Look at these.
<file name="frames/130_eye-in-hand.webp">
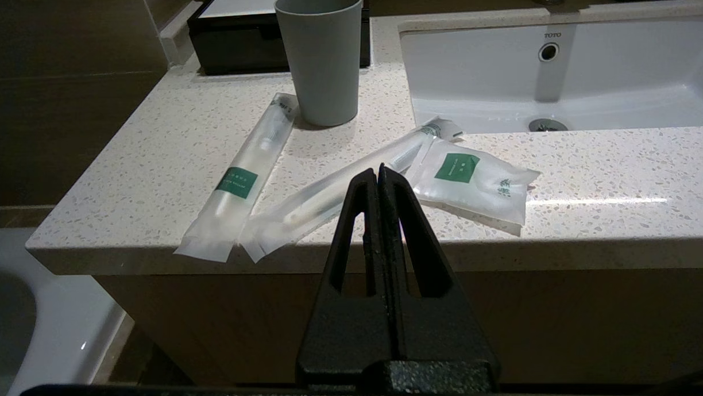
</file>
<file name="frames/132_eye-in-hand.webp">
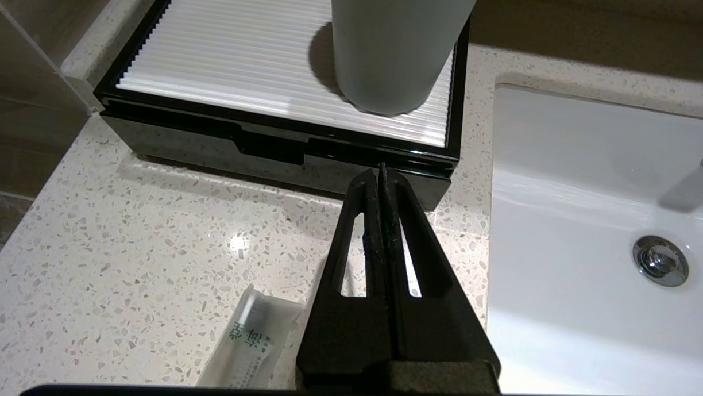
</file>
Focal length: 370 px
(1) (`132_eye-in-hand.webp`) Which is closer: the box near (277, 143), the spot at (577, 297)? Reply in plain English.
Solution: The box near (277, 143) is the nearer one.
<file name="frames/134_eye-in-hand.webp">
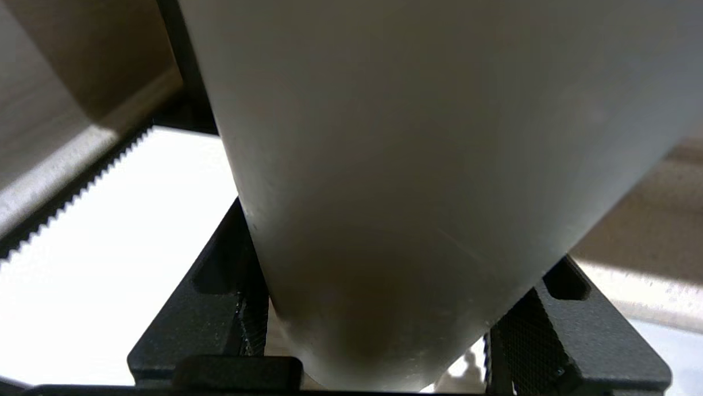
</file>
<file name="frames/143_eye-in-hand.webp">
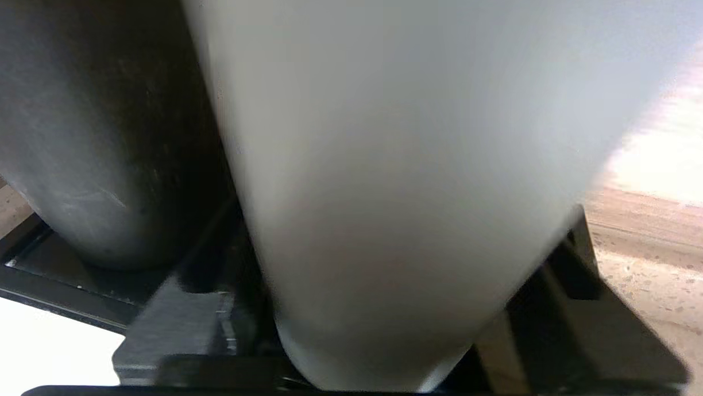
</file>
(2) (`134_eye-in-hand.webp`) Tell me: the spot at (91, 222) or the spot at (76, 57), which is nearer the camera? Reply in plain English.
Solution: The spot at (91, 222), it seems.
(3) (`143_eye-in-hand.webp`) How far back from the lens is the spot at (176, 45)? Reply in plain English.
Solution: It's 9.3 cm away.
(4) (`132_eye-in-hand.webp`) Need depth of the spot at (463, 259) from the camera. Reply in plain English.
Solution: I'd say 24.9 cm.
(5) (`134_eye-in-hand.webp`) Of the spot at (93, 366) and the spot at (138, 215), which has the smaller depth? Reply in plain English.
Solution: It looks like the spot at (93, 366) is nearer.
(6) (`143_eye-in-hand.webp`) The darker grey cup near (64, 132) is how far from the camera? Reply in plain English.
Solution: Somewhere near 8.9 cm.
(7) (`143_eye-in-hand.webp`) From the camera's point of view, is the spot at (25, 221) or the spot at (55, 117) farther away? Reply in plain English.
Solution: The spot at (25, 221) sits farther back.
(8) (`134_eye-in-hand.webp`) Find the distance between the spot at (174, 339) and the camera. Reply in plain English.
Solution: It's 7.7 cm away.
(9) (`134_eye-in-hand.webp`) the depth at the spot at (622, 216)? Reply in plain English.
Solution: About 29.0 cm from the camera.
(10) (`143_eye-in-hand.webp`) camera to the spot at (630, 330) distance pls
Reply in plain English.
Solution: About 6.5 cm from the camera.
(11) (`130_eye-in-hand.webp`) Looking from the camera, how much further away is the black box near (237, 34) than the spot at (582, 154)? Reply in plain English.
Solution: About 11.2 cm.
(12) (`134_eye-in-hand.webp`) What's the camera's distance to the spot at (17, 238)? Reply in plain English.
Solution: 15.6 cm from the camera.
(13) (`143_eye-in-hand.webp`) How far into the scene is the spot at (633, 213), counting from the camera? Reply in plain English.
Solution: About 17.7 cm from the camera.
